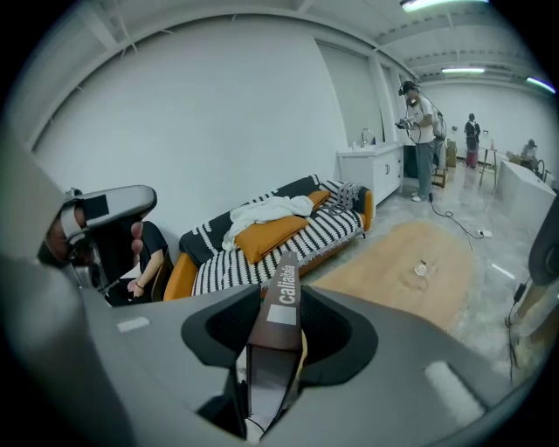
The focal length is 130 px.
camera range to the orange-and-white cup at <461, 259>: Not in the image.
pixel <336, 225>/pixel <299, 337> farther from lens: Pixel <336, 225>.
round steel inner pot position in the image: Not in the image.
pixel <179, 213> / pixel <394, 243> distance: 1.52 m.
